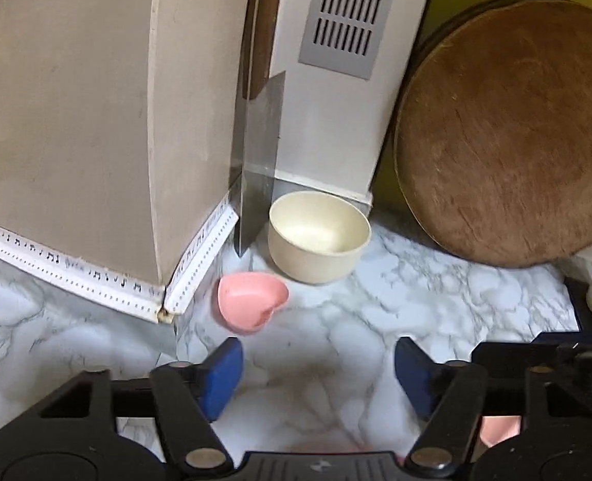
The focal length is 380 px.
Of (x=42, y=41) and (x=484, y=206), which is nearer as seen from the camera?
(x=42, y=41)

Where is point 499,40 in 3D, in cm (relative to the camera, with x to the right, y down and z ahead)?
(20.2, -20.5, 31.2)

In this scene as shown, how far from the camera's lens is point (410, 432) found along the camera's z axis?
305 mm

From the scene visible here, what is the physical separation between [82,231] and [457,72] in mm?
380

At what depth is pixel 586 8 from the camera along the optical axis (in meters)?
0.259

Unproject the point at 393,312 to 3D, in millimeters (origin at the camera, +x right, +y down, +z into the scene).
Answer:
(109, 81, 418)

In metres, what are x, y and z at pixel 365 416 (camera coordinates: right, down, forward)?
(0.061, 0.156, 0.313)

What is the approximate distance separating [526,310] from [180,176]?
462 millimetres

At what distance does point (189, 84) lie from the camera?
235 mm

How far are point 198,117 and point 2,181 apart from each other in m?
0.193

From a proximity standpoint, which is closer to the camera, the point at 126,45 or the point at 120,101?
the point at 126,45

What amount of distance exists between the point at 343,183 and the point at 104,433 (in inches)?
17.41

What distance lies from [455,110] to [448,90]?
0.082ft

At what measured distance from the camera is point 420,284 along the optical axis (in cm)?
46.0

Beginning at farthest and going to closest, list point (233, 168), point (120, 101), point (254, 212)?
1. point (254, 212)
2. point (233, 168)
3. point (120, 101)

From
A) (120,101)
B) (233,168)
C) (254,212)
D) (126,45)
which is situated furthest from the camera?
(254,212)

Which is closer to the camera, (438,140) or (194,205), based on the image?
(194,205)

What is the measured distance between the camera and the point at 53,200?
26.3cm

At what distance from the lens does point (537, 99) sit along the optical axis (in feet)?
1.125

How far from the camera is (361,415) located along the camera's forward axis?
1.026 ft

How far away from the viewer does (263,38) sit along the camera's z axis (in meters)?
0.291

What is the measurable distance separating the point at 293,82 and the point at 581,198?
1.321ft

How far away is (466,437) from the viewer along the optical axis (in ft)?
0.203
